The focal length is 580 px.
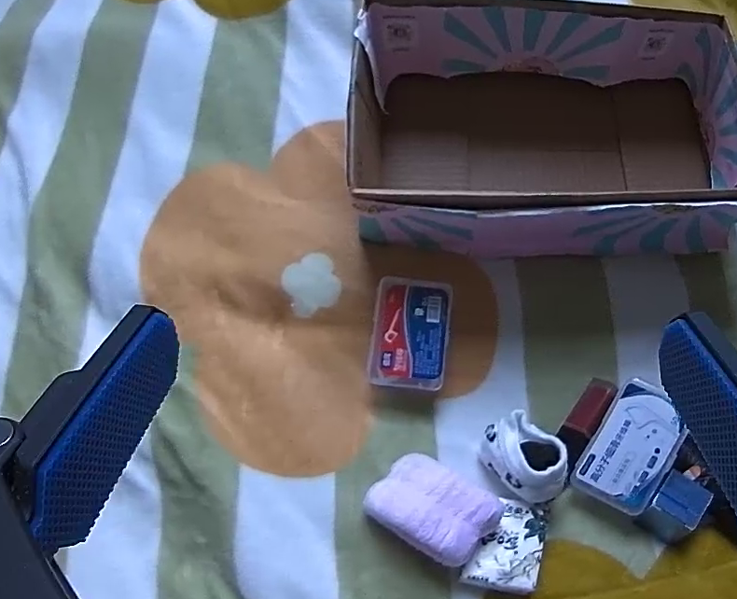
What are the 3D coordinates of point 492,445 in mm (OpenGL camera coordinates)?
(80, -102, -377)

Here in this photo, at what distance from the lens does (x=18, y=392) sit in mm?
399

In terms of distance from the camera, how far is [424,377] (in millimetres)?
397

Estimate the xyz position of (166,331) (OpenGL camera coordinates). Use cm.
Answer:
(-4.3, -0.8, -11.7)

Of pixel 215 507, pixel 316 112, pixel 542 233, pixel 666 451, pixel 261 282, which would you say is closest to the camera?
pixel 666 451

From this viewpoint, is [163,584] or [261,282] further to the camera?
[261,282]

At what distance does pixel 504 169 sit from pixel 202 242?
0.256 metres

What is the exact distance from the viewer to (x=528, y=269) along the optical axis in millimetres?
442

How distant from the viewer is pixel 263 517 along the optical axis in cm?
36.8

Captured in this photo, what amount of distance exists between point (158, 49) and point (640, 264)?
18.86 inches

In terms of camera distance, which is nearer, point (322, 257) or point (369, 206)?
point (369, 206)

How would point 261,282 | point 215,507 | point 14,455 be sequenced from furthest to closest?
point 261,282 > point 215,507 > point 14,455

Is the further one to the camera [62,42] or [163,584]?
[62,42]

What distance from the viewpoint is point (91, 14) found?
501 millimetres

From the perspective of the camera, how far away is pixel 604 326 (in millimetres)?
423

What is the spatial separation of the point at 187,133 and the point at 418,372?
0.283m

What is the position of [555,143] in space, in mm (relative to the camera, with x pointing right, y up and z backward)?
(162, 131, -465)

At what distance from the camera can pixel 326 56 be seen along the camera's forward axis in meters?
0.498

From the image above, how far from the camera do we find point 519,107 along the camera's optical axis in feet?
1.552

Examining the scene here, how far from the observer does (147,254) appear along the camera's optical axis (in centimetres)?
44.3

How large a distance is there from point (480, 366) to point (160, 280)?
0.829 ft

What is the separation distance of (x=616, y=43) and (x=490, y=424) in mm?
324

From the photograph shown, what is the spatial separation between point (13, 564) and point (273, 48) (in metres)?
0.517
